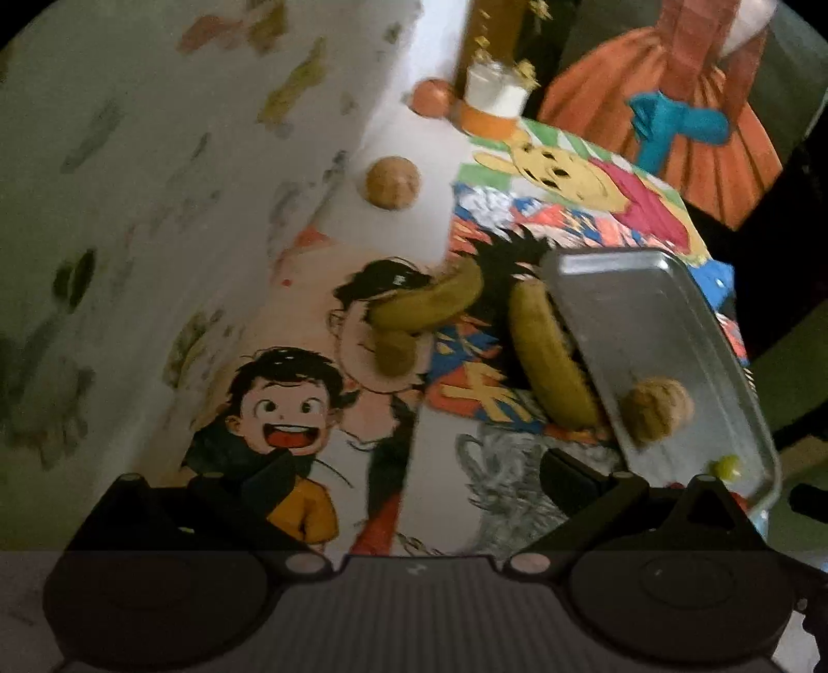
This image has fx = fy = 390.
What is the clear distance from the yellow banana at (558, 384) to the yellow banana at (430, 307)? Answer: 2 centimeters
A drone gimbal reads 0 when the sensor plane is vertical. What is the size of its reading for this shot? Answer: 55°
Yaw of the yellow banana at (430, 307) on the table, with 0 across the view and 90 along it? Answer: 39°
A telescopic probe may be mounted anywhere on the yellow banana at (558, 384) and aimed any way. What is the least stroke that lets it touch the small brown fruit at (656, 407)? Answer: 3 centimeters
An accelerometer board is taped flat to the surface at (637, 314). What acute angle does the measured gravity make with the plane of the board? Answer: 86°
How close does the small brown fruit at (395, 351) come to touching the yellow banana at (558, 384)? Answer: 7 centimeters
